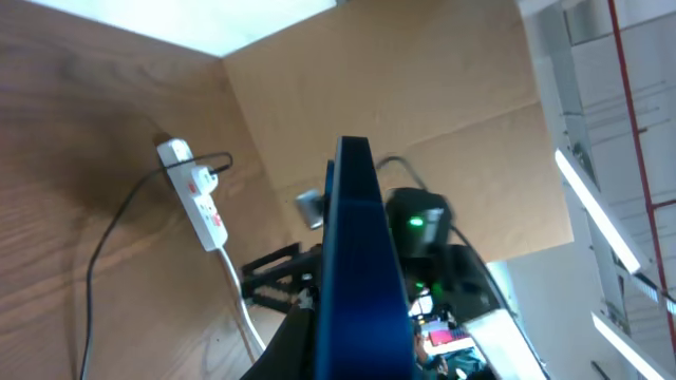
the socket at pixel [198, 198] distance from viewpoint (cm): 61.1
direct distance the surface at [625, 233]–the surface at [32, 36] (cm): 357.0
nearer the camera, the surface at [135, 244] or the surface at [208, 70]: surface at [135, 244]
